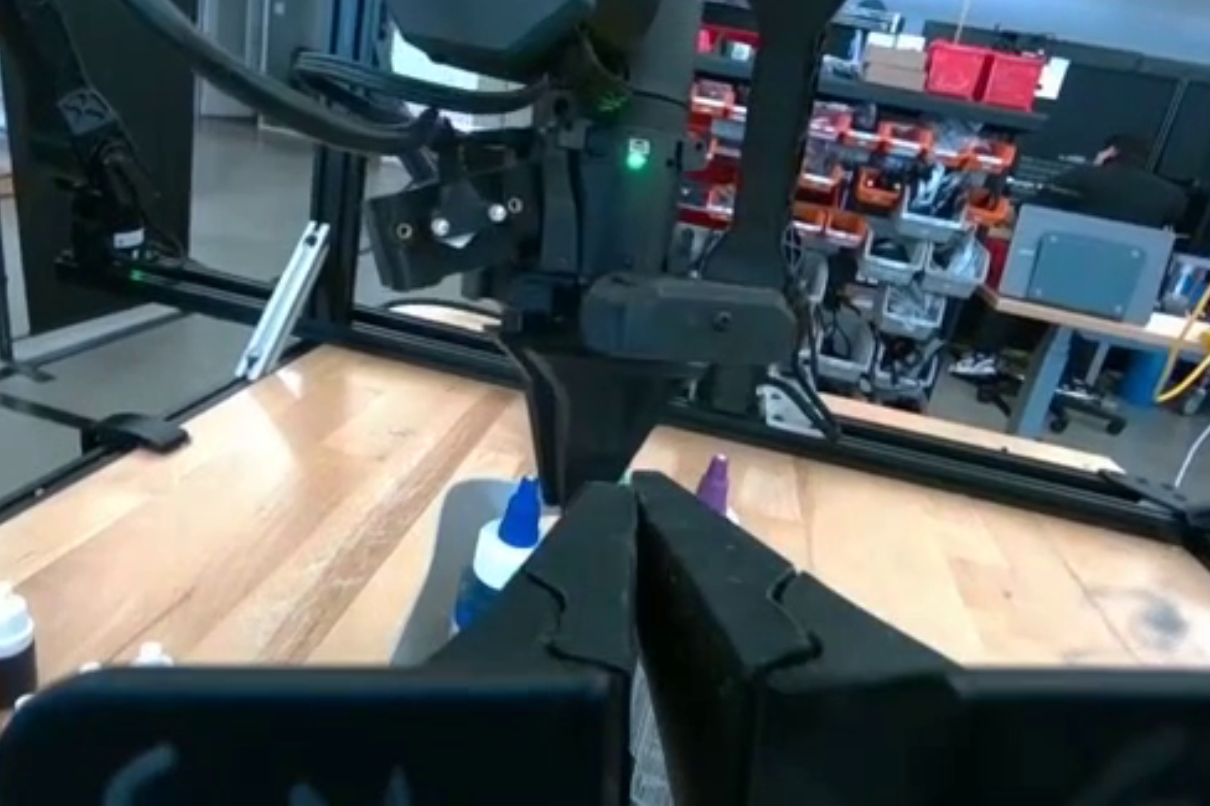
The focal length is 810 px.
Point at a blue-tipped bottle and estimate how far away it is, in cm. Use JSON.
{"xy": [507, 541], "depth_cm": 28.6}
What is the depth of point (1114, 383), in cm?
342.4
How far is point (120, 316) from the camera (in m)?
2.969
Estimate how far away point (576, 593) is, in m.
0.070
